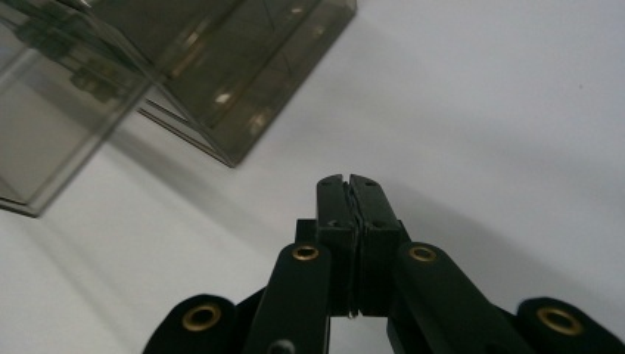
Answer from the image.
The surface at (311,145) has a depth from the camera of 17.6 centimetres.
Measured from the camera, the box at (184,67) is 12.3 centimetres away.
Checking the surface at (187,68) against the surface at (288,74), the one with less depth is the surface at (187,68).
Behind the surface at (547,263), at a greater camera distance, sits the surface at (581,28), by 4.1 centimetres.
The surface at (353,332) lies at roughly 12.9 centimetres from the camera.
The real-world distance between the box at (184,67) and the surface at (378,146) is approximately 9.8 centimetres.
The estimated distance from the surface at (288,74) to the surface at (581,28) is 16.0 centimetres.
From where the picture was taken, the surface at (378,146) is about 16.8 centimetres away.
